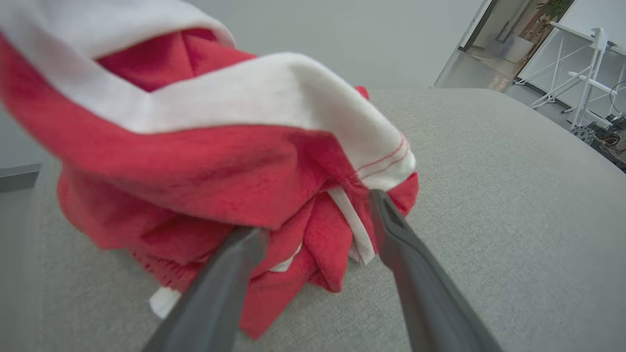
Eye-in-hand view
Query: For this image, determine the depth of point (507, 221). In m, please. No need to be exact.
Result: The camera is 0.24 m from point (507, 221).
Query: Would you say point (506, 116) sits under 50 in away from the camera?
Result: yep
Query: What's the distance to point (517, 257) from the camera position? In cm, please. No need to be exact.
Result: About 21 cm.
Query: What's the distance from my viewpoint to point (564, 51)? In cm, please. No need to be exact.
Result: Somewhere near 241 cm.
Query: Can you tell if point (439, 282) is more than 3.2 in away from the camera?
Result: nope
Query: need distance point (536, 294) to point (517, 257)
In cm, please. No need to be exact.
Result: I'd say 3 cm.
